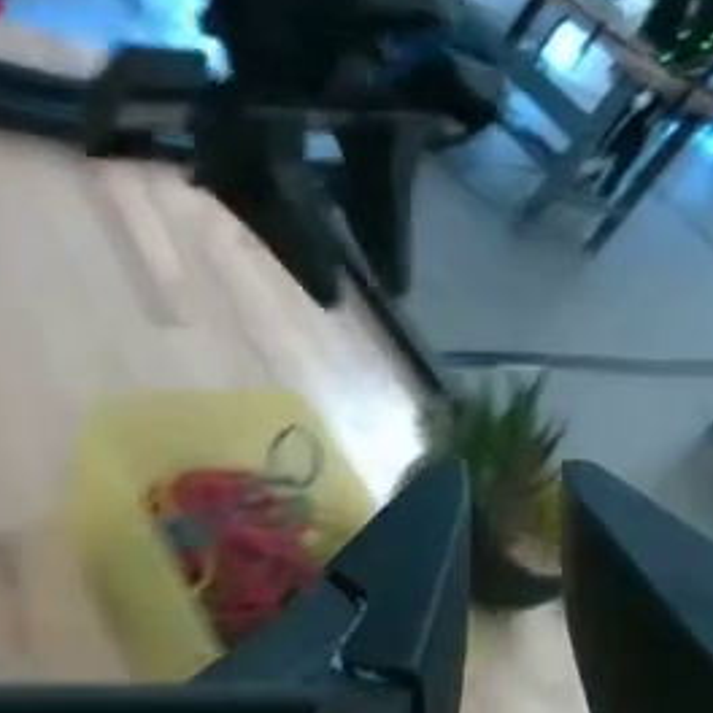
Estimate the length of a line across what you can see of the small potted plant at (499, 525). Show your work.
True span ≈ 13.3 cm
Endpoints: (489, 382), (505, 608)
Span in pixels = √((505 - 489)² + (608 - 382)²) = 227 px
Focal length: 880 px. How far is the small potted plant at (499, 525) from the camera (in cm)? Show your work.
Distance = focal length · true span / span in pixels = 880 · 13.3 / 227 = 51.6 cm
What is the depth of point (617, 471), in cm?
266.2
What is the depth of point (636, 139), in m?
3.873
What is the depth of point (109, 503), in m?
0.382
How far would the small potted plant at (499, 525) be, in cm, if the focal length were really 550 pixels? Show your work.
Distance = focal length · true span / span in pixels = 550 · 13.3 / 227 = 32.2 cm
